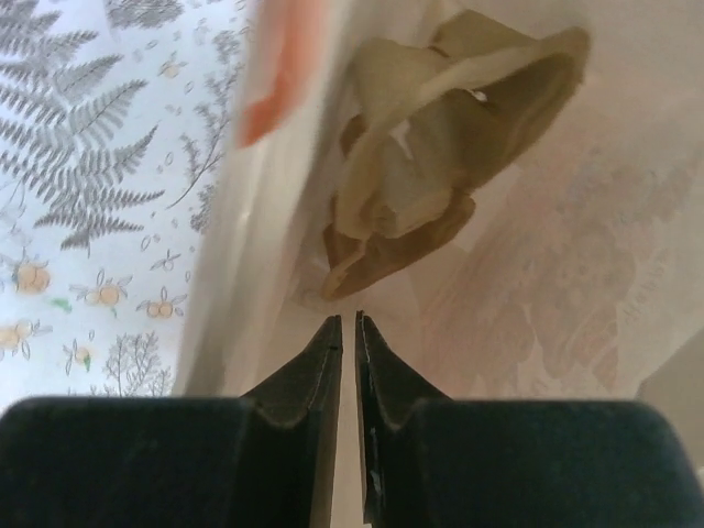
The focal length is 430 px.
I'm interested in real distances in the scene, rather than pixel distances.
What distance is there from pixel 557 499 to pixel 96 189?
313 millimetres

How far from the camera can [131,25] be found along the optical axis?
0.277 m

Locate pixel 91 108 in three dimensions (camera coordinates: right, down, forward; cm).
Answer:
(-16.6, -10.2, 27.2)

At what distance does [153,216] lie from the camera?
29.3cm

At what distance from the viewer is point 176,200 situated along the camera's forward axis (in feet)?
0.979

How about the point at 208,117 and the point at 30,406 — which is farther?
the point at 208,117

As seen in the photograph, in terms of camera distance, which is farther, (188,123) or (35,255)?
(188,123)

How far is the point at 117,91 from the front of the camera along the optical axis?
0.277 metres

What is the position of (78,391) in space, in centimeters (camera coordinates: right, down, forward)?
(-18.1, 8.1, 28.3)

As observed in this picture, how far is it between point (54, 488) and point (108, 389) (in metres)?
0.305

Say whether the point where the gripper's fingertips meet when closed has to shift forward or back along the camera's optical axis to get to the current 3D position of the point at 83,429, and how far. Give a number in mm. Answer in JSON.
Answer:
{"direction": "back", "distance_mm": 117}

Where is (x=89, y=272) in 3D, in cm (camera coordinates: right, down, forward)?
(-17.1, 0.2, 27.9)

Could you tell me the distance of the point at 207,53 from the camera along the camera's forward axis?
29.8cm

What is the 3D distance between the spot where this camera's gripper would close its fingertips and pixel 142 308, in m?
0.205

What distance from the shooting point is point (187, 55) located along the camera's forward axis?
293mm

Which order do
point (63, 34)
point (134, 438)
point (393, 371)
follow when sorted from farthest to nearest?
point (63, 34) > point (393, 371) > point (134, 438)

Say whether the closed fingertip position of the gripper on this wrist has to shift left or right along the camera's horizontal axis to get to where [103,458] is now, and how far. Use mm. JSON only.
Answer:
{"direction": "left", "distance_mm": 17}

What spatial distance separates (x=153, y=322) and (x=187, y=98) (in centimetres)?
15.7

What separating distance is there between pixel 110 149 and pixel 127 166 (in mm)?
14

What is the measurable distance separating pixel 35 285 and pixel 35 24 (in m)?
0.157

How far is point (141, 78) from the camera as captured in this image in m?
0.282

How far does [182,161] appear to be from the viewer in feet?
0.976

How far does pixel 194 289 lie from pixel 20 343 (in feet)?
0.354

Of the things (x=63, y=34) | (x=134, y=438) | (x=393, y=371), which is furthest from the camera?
(x=63, y=34)

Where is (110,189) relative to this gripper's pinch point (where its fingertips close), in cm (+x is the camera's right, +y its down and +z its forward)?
(-15.7, -7.1, 13.1)

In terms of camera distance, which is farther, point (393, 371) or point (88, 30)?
point (88, 30)

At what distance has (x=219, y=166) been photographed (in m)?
0.309
